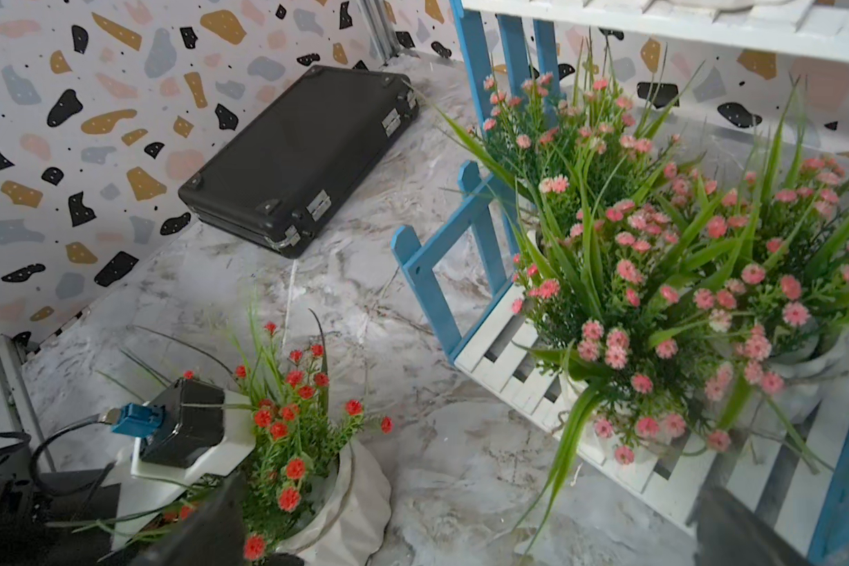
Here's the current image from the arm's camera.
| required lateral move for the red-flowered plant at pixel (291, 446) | left |
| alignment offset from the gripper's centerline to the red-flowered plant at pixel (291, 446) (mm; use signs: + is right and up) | [-106, -128] |
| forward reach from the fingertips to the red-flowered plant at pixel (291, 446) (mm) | 130 |
